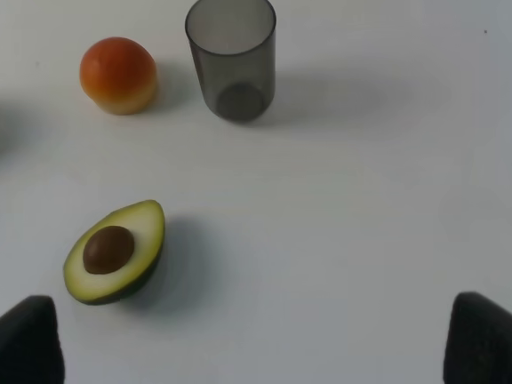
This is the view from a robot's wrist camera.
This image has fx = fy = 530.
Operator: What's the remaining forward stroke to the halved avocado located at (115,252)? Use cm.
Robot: Around 22.6 cm
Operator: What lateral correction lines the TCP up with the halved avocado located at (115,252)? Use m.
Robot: Left by 0.085 m
